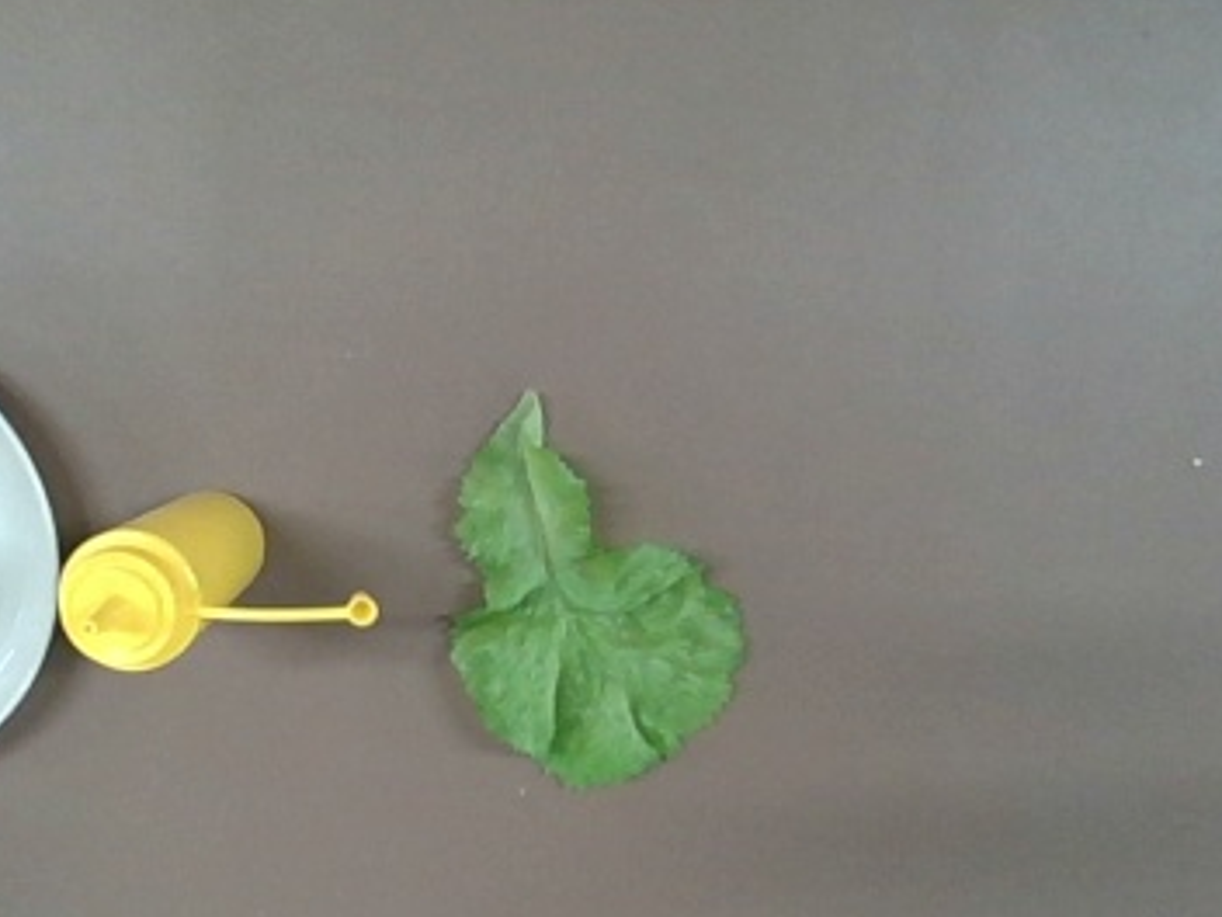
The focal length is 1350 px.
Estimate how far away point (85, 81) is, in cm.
54.1
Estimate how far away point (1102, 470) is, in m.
0.571
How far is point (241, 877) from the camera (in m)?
0.613
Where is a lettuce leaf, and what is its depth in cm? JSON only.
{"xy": [578, 623], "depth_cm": 57.4}
